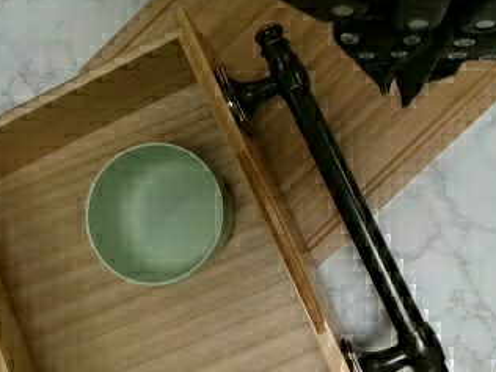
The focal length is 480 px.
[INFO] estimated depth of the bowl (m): 0.430
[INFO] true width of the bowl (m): 0.115
